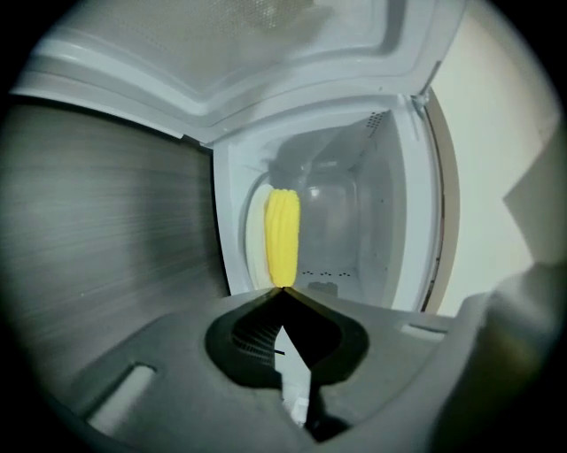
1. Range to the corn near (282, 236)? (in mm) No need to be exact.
181
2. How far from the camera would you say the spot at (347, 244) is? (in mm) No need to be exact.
349
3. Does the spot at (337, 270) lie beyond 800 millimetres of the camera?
No.
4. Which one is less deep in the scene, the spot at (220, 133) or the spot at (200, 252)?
spot at (220, 133)
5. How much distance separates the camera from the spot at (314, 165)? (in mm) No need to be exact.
315
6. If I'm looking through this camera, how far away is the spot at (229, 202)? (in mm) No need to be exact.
150
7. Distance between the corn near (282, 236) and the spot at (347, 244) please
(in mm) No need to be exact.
250
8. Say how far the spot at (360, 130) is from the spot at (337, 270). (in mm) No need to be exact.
339
